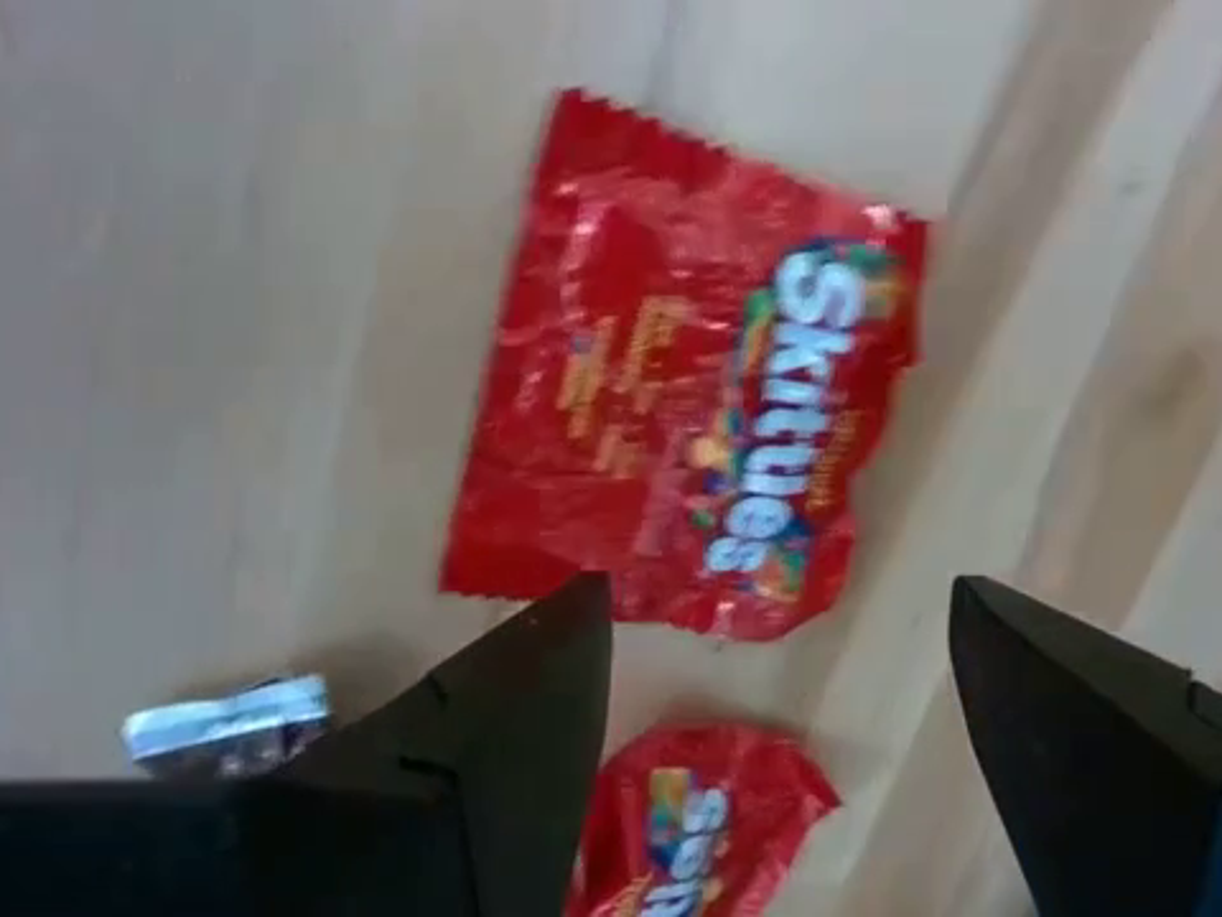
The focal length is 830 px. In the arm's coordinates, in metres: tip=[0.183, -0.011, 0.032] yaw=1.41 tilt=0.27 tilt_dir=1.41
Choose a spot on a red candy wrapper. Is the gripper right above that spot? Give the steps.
Red candy wrapper: pixel (681, 406)
Spot straight below the gripper: (712, 507)
Gap right in the picture ≈ -0.005 m
Gap up in the picture ≈ 0.018 m
Picture right, in the arm's axes = (cos(yaw), sin(yaw)) = (cos(1.41), sin(1.41)) = (0.160, 0.987)
Picture up, in the arm's axes = (-sin(yaw), cos(yaw)) = (-0.987, 0.160)
Move = gap right × picture right + gap up × picture up = -0.005 × (0.160, 0.987) + 0.018 × (-0.987, 0.160) = (-0.019, -0.002) m
Goal = tip + move = (0.183, -0.011) + (-0.019, -0.002) = (0.164, -0.013) m
Distance to move = √((-0.019)² + (-0.002)²) = 0.019 m
Lined up (within 0.02 m)? 0.019 < 0.02, so yes
